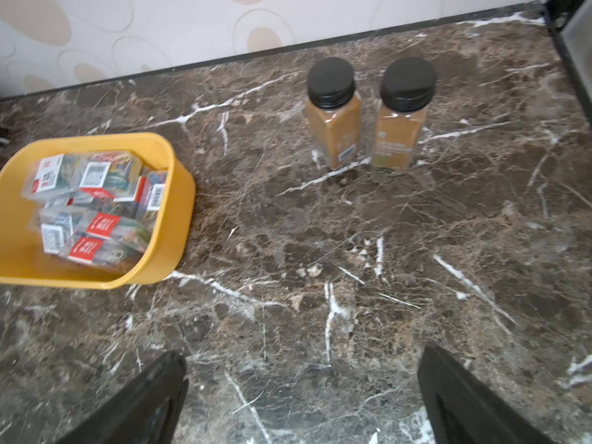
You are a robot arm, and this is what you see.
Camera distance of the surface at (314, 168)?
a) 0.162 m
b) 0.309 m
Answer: b)
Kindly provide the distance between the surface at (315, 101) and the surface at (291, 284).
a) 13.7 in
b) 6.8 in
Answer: b)
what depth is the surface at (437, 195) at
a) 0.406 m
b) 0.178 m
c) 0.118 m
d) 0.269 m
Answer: d)
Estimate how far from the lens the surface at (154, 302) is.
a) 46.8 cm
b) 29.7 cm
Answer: b)
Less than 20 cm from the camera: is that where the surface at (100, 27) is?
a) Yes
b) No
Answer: b)
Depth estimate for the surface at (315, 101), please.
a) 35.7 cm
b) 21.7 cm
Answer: b)
